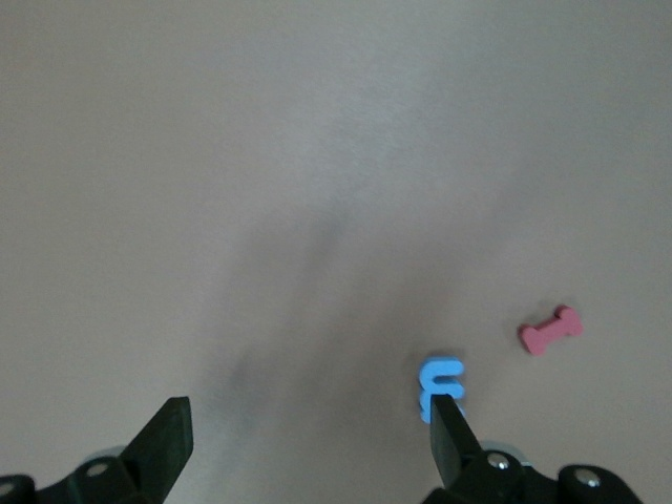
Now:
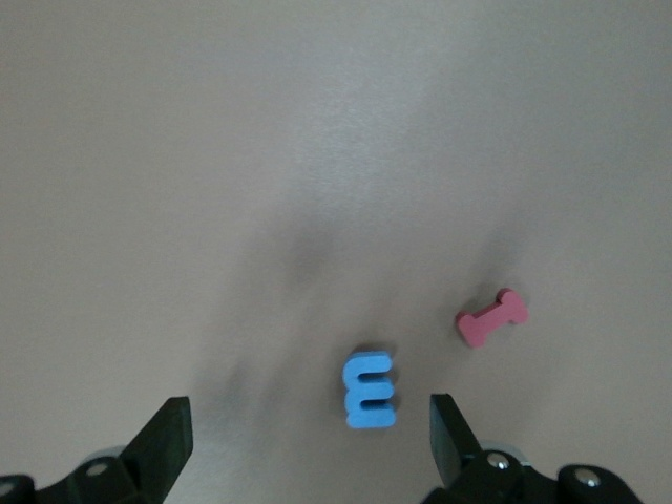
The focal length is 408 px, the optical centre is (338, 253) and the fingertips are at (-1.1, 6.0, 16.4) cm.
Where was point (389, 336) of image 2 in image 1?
[459, 343]
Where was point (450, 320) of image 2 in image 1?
[513, 331]
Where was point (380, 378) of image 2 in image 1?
[450, 380]
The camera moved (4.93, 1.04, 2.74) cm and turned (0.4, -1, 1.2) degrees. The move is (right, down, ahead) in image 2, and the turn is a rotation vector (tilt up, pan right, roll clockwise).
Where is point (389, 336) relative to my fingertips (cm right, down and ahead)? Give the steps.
Match in image 1: (459, 343)
Lens distortion: small
Corrected for the turn = (459, 343) rotated by (-0.4, 1, -1.2) degrees = (469, 344)
Shift in x = 469 - 389 = 80 px
Pixels from centre = 469 - 338 = 131 px
Depth = (focal length · move right - pixels from centre · move ahead) / shift = (408 · 4.93 - 131 · 2.74) / 80 = (2011.44 - 358.94) / 80 = 1652.5 / 80 = 20.7 cm
Right of the camera = (x - centre x) · depth / focal length = (389 - 338) · 20.7 / 408 = 2.6 cm
Down from the camera = (y - centre y) · depth / focal length = (336 - 253) · 20.7 / 408 = 4.2 cm
Offset = (right, down, depth) - fingertips = (2.6, 4.2, 20.7) - (-1.1, 6.0, 16.4) = (3.7, -1.8, 4.3) cm
Between the fingers? no
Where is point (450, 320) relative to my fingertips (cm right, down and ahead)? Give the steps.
Match in image 1: (513, 331)
Lens distortion: small
Corrected for the turn = (513, 331) rotated by (-0.4, 1, -1.2) degrees = (523, 331)
Shift in x = 523 - 450 = 73 px
Pixels from centre = 523 - 338 = 185 px
Depth = (focal length · move right - pixels from centre · move ahead) / shift = (408 · 4.93 - 185 · 2.74) / 73 = (2011.44 - 506.9) / 73 = 1504.54 / 73 = 20.6 cm
Right of the camera = (x - centre x) · depth / focal length = (450 - 338) · 20.6 / 408 = 5.7 cm
Down from the camera = (y - centre y) · depth / focal length = (320 - 253) · 20.6 / 408 = 3.4 cm
Offset = (right, down, depth) - fingertips = (5.7, 3.4, 20.6) - (-1.1, 6.0, 16.4) = (6.8, -2.6, 4.2) cm
Between the fingers? no
